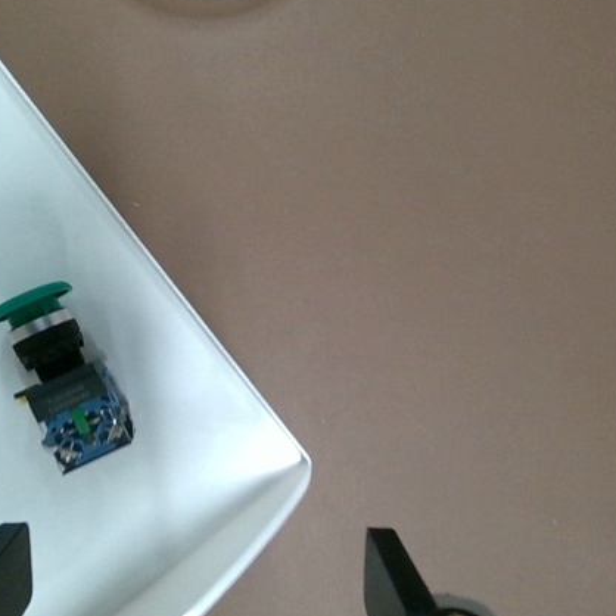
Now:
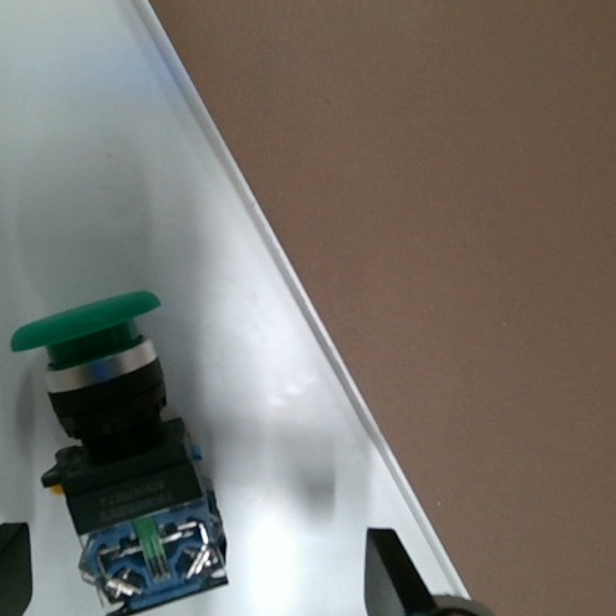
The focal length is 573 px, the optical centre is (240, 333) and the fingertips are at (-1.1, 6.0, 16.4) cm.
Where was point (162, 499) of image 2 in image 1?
[84, 395]
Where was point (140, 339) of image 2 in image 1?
[61, 307]
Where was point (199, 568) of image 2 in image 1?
[113, 437]
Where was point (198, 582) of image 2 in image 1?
[113, 444]
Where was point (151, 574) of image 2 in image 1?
[84, 443]
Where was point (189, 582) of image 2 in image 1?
[108, 445]
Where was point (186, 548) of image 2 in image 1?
[103, 426]
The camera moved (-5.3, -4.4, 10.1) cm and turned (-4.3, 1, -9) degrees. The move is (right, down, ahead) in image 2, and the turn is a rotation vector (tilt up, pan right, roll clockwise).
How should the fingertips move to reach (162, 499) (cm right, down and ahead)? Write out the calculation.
In image 1: (84, 395)
Lens distortion: small
Without the rotation = (84, 395) rotated by (4.3, -1, 9) degrees = (69, 326)
Parallax in y = 326 − 499 = -173 px
Pixels from centre = 326 − 333 = -7 px
Depth = (focal length × move down − pixels from centre × move ahead) / parallax = (573 × (-4.4) − (-7) × 10.1) / (-173) = (-2521.2 − (-70.7)) / (-173) = -2450.5 / (-173) = 14.2 cm
Right of the camera = (x − centre x) × depth / focal length = (162 − 240) × 14.2 / 573 = -1.9 cm
Down from the camera = (y − centre y) × depth / focal length = (499 − 333) × 14.2 / 573 = 4.1 cm
From the fingertips = (right, down, depth) − fingertips = (-1.9, 4.1, 14.2) − (-1.1, 6.0, 16.4) = (-0.8, -1.9, -2.2) cm
If I closed now, would that point be between the fingertips? no
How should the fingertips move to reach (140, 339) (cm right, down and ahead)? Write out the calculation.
In image 1: (61, 307)
Lens distortion: small
Without the rotation = (61, 307) rotated by (4.3, -1, 9) degrees = (58, 235)
Parallax in y = 235 − 339 = -104 px
Pixels from centre = 235 − 333 = -98 px
Depth = (focal length × move down − pixels from centre × move ahead) / parallax = (573 × (-4.4) − (-98) × 10.1) / (-104) = (-2521.2 − (-989.8)) / (-104) = -1531.4 / (-104) = 14.7 cm
Right of the camera = (x − centre x) × depth / focal length = (140 − 240) × 14.7 / 573 = -2.6 cm
Down from the camera = (y − centre y) × depth / focal length = (339 − 333) × 14.7 / 573 = 0.2 cm
From the fingertips = (right, down, depth) − fingertips = (-2.6, 0.2, 14.7) − (-1.1, 6.0, 16.4) = (-1.5, -5.8, -1.7) cm
If I closed now, would that point be between the fingertips? no
